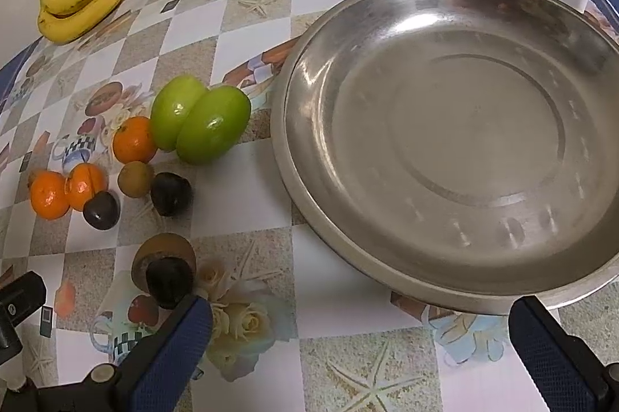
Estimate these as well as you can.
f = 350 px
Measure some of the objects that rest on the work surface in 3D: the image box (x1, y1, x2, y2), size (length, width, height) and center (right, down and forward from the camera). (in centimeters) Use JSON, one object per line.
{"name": "dark purple fruit", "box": [150, 171, 193, 217], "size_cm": [2.5, 2.3, 2.0], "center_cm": [-8.8, -0.5, 21.2]}

